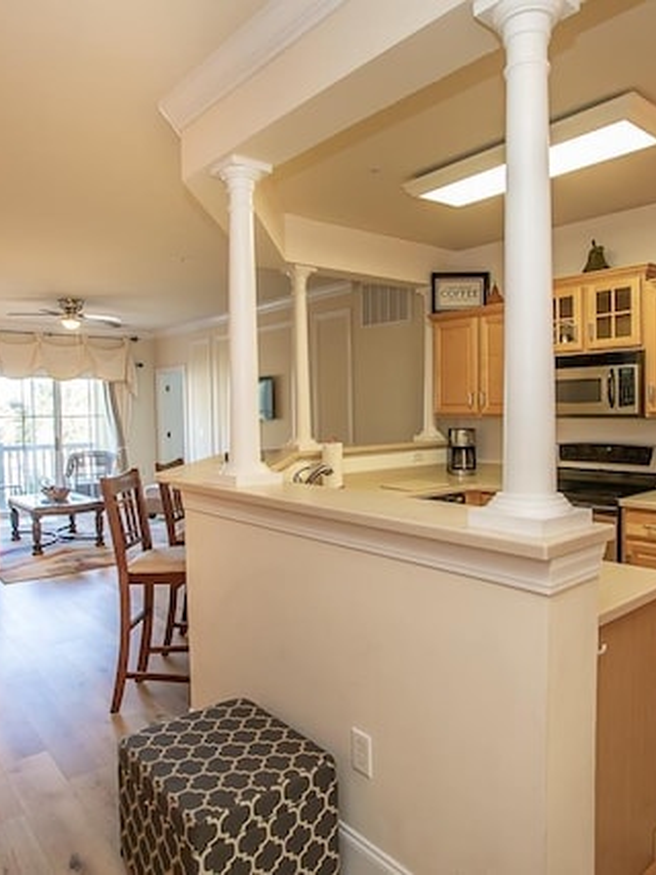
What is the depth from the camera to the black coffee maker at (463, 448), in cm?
464.1
